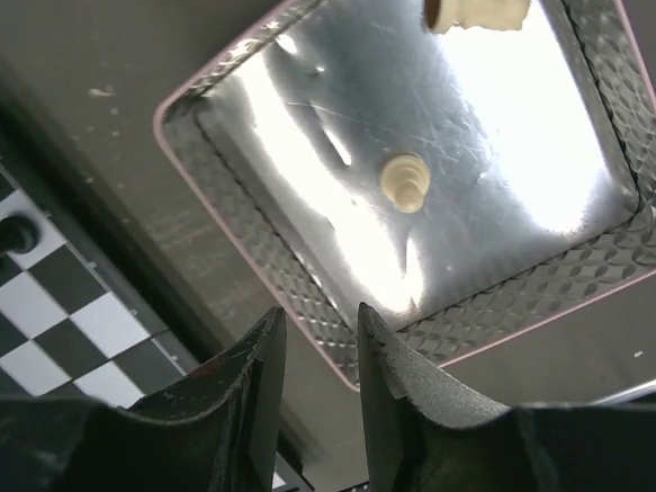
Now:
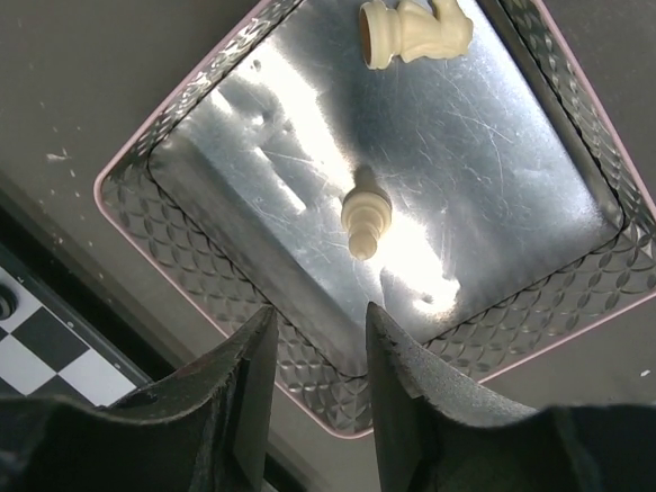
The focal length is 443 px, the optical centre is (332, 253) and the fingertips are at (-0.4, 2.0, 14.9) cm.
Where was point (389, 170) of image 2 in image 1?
[431, 136]
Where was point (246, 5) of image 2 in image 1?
out of view
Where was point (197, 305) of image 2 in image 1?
[239, 246]
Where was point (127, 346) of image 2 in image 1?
[146, 292]
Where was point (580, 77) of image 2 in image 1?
[634, 54]
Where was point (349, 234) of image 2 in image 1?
[394, 188]
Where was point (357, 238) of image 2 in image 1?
[405, 190]
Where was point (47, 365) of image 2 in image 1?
[60, 306]
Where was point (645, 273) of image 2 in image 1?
out of view
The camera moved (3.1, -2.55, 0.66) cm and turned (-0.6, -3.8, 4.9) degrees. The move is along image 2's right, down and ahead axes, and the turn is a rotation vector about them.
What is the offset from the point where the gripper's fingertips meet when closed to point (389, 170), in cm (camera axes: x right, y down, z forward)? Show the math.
Same point in image 1: (431, 136)
Lens distortion: small
Corrected for the turn = (431, 136) rotated by (0.6, 3.8, -4.9) degrees = (452, 120)
Parallax in x = 452 - 389 = 63 px
Pixels from centre = 452 - 332 = 120 px
Depth = (focal length * move right - pixels from centre * move ahead) / parallax = (443 * 3.1 - 120 * 0.66) / 63 = (1373.3 - 79.2) / 63 = 1294.1 / 63 = 20.5 cm
Right of the camera = (x - centre x) * depth / focal length = (389 - 332) * 20.5 / 443 = 2.6 cm
Down from the camera = (y - centre y) * depth / focal length = (170 - 253) * 20.5 / 443 = -3.8 cm
From the fingertips = (right, down, depth) - fingertips = (2.6, -3.8, 20.5) - (-0.4, 2.0, 14.9) = (3.0, -5.8, 5.6) cm
Between the fingers? no
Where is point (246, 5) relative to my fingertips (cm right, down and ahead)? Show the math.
Same point in image 1: out of view, so can't triangulate
Estimated depth ~ 18.4 cm
Right of the camera ~ -3.6 cm
Down from the camera ~ -10.5 cm
From the fingertips = (right, down, depth) - fingertips = (-3.6, -10.5, 18.4) - (-0.4, 2.0, 14.9) = (-3.2, -12.5, 3.5) cm
Between the fingers? no
